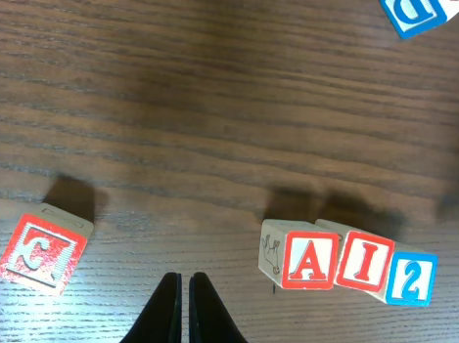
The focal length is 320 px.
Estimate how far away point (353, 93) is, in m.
0.192
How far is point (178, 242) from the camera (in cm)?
17.9
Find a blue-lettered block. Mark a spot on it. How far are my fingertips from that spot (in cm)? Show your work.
Where the fingertips would meet: pixel (180, 288), depth ~ 9.5 cm
Blue-lettered block: pixel (414, 265), depth ~ 17.1 cm
Forward = object depth - fingertip depth = 17.1 - 9.5 = 7.6 cm
Right of the fingertips ~ 12.6 cm
Down from the fingertips ~ 1.5 cm
Distance = sqrt(forward**2 + right**2 + down**2) = sqrt(7.6**2 + 12.6**2 + 1.5**2) = 14.8 cm
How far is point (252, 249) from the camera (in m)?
0.187
